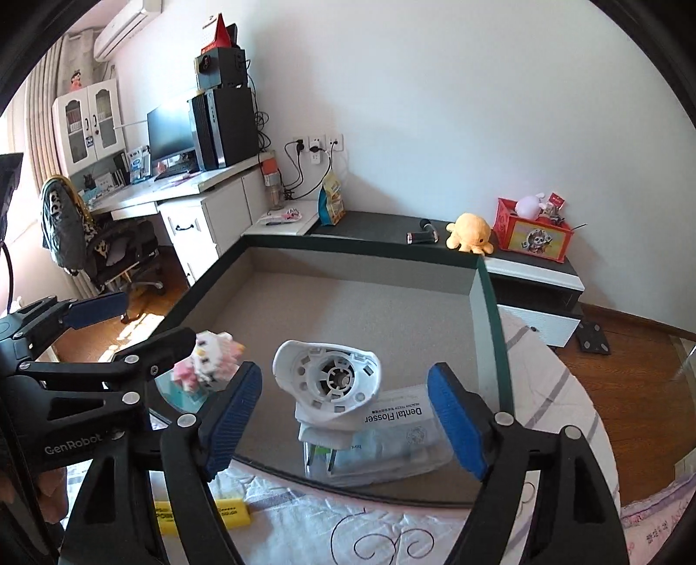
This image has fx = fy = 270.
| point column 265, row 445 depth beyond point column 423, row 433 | 2.8 cm. |
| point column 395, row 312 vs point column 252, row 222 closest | Point column 395, row 312. |
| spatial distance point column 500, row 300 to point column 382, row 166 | 76.9 cm. |
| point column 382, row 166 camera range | 110.5 cm. |
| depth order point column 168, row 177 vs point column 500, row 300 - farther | Point column 168, row 177. |
